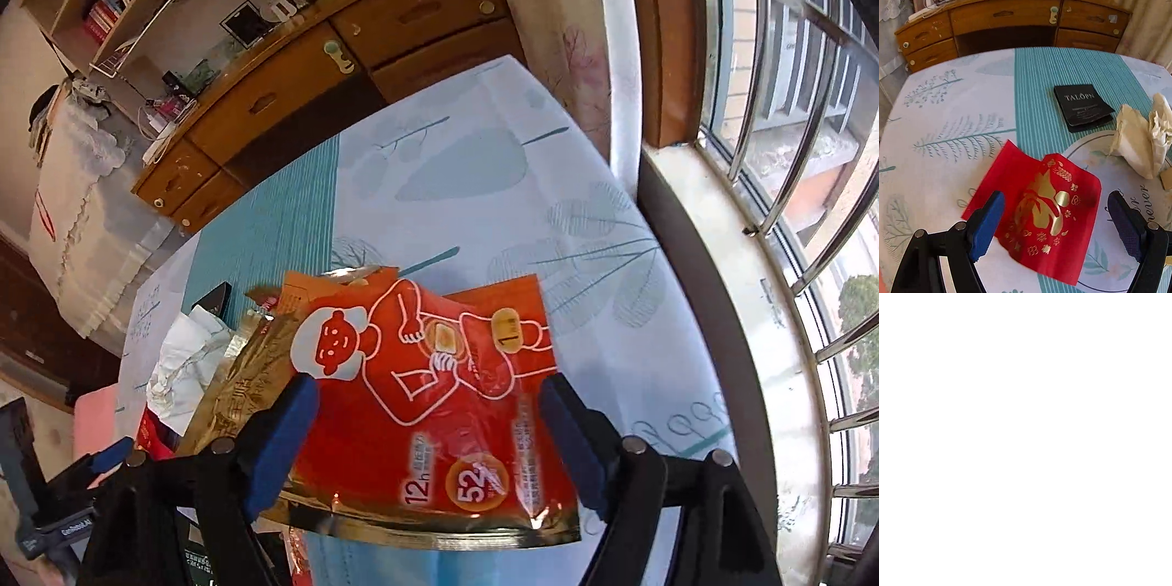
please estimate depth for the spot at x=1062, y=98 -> 18.7 centimeters
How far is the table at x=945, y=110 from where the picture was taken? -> 19.5 centimeters
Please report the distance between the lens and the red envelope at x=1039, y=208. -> 10.6 centimeters
